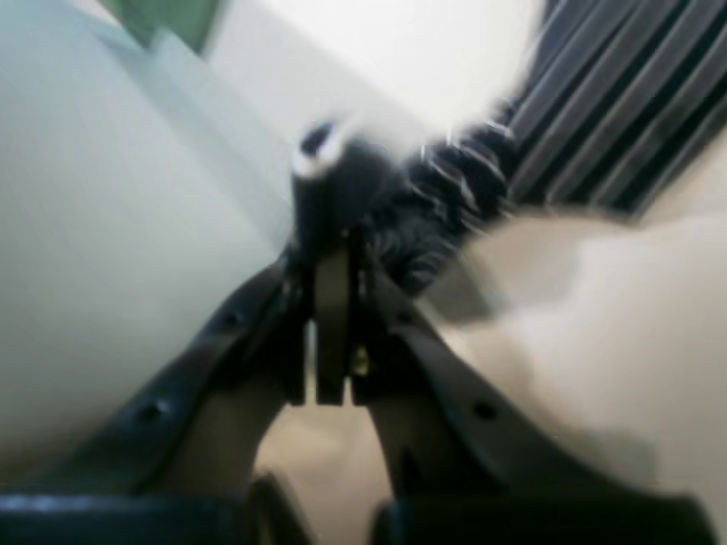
camera-nearest of pixel (x=319, y=34) and pixel (x=519, y=378) ... pixel (x=519, y=378)
sensor-to-pixel (x=263, y=157) distance ... 21.9 in
pixel (x=631, y=322) depth estimate ... 13.2 in
depth to pixel (x=684, y=49) ... 11.0 in
pixel (x=706, y=240) depth from viewpoint ... 12.2 in
